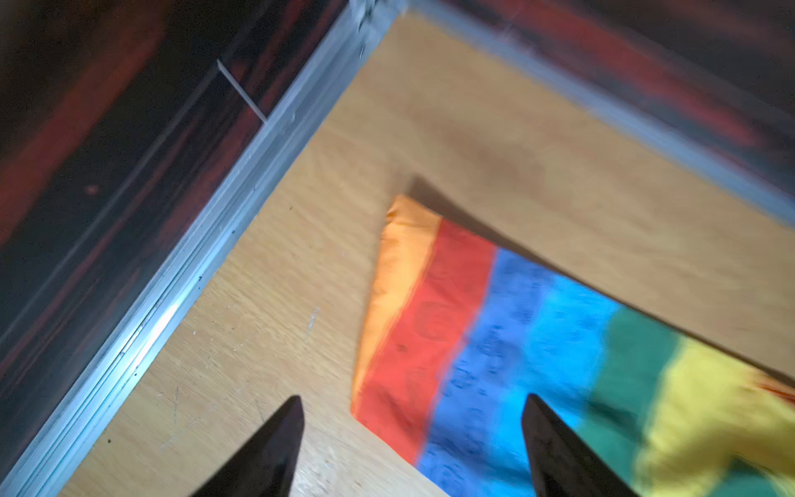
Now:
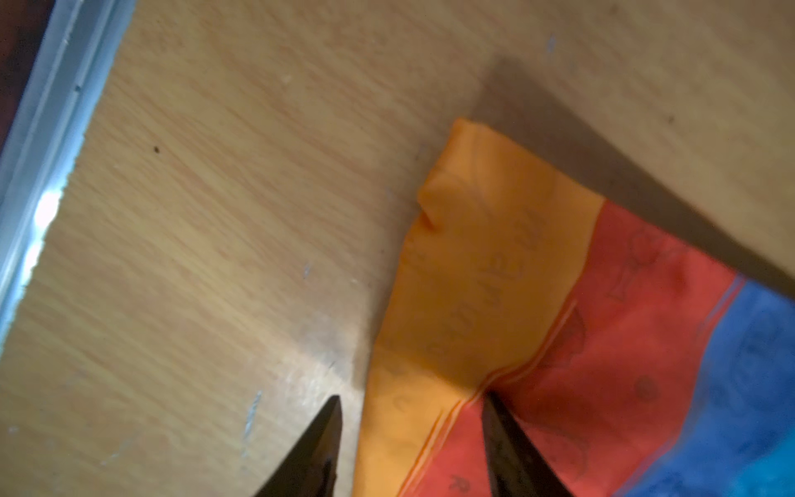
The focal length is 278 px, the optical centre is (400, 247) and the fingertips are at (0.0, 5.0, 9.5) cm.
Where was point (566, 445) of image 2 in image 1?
[441, 310]
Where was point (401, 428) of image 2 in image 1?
[376, 321]
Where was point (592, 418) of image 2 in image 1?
[450, 299]
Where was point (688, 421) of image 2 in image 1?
[489, 304]
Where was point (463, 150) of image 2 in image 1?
[397, 202]
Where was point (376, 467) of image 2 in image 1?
[366, 342]
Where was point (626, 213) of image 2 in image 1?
[450, 221]
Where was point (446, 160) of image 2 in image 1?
[393, 204]
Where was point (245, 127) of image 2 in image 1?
[325, 200]
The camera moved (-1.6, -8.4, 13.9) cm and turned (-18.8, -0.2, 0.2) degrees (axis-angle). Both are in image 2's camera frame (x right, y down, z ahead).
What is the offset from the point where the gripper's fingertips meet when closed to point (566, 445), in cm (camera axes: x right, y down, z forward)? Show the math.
In image 1: (441, 310)
Lens distortion: small
Without the rotation = (441, 310) rotated by (18.8, 0.2, -0.2) degrees = (441, 217)
Parallax in y = 217 − 445 = -228 px
Pixels from centre = 217 − 247 = -30 px
Depth = (focal length × move down − pixels from centre × move ahead) ÷ parallax = (278 × (-8.4) − (-30) × 13.9) ÷ (-228) = (-2335.2 − (-417)) ÷ (-228) = -1918.2 ÷ (-228) = 8.4 cm
Right of the camera ≈ 5.0 cm
Down from the camera ≈ 5.6 cm
Offset = (right, down, depth) − fingertips = (5.0, 5.6, 8.4) − (0.0, 5.0, 9.5) = (5.0, 0.6, -1.1) cm
Between the fingers? no
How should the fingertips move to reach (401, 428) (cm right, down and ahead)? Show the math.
In image 1: (376, 321)
Lens distortion: small
Without the rotation = (376, 321) rotated by (18.8, 0.2, -0.2) degrees = (378, 228)
Parallax in y = 228 − 428 = -200 px
Pixels from centre = 228 − 247 = -19 px
Depth = (focal length × move down − pixels from centre × move ahead) ÷ parallax = (278 × (-8.4) − (-19) × 13.9) ÷ (-200) = (-2335.2 − (-264.1)) ÷ (-200) = -2071.1 ÷ (-200) = 10.4 cm
Right of the camera ≈ 0.1 cm
Down from the camera ≈ 6.4 cm
Offset = (right, down, depth) − fingertips = (0.1, 6.4, 10.4) − (0.0, 5.0, 9.5) = (0.1, 1.4, 0.9) cm
Between the fingers? maybe
